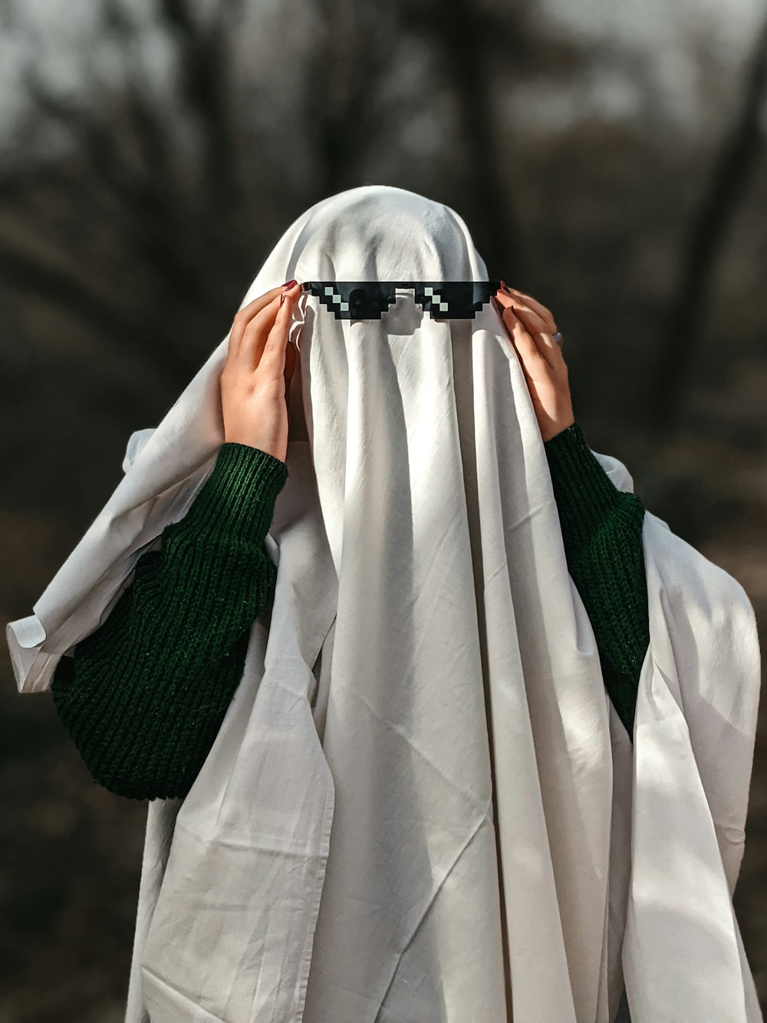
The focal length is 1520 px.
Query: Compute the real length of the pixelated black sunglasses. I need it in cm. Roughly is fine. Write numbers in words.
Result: Fourteen centimetres
